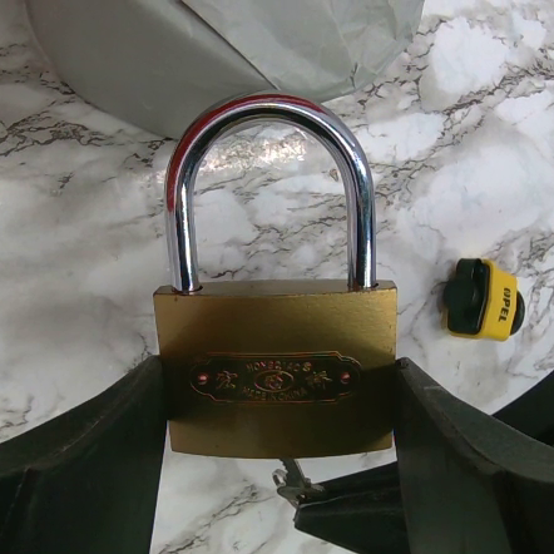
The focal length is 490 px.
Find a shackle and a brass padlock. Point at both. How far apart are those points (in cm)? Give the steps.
Shackle: pixel (232, 115), depth ~ 12.4 cm
Brass padlock: pixel (280, 364), depth ~ 13.4 cm
Offset across the image ~ 6.5 cm
Depth offset = 13.4 - 12.4 = 1.0 cm
Straight-line distance = sqrt(offset across the image**2 + depth offset**2) = sqrt(6.5**2 + 1.0**2) = 6.6 cm
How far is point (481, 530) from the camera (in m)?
0.071
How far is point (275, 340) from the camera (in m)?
0.133
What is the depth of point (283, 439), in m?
0.141
